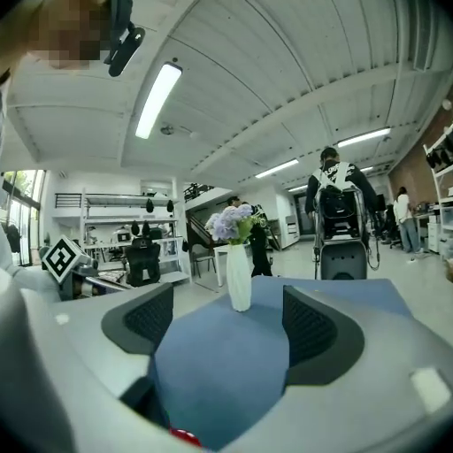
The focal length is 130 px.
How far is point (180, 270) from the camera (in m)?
3.210
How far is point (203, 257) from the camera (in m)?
3.301
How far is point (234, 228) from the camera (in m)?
0.363
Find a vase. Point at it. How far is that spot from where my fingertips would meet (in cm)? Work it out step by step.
Where the fingertips would meet: at (219, 283), depth ≈ 10.7 cm
Vase: at (239, 279), depth ≈ 36.9 cm
Forward = object depth − fingertip depth = 36.9 − 10.7 = 26.2 cm
Right of the fingertips ≈ 4.2 cm
Down from the fingertips ≈ 11.8 cm
Distance = √(forward² + right² + down²) = √(26.2² + 4.2² + 11.8²) = 29.0 cm
